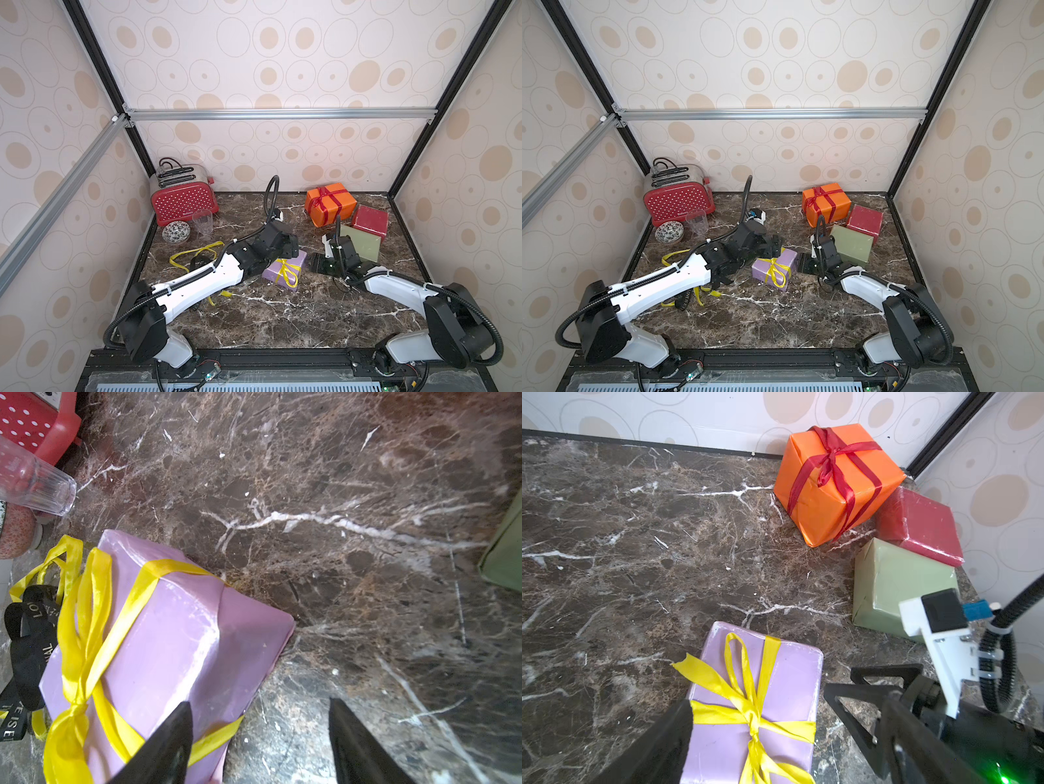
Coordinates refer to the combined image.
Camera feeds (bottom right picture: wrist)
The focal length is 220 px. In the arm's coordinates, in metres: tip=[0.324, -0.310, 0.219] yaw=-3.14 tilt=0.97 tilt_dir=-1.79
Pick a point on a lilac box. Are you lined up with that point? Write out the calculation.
Lilac box: pixel (790, 684)
Going straight down, the gripper lands at: (744, 709)
Gap right in the picture ≈ 0.046 m
Gap up in the picture ≈ 0.022 m
Picture right, in the arm's axes = (cos(yaw), sin(yaw)) = (cos(-3.14), sin(-3.14)) = (-1.000, -0.002)
Picture up, in the arm's axes = (-sin(yaw), cos(yaw)) = (0.002, -1.000)
Move = gap right × picture right + gap up × picture up = 0.046 × (-1.000, -0.002) + 0.022 × (0.002, -1.000) = (-0.046, -0.022) m
Target = tip + move = (0.324, -0.310) + (-0.046, -0.022) = (0.278, -0.332) m
Distance to move = √((-0.046)² + (-0.022)²) = 0.051 m
Lined up (within 0.02 m)? 0.051 ≥ 0.02, so no
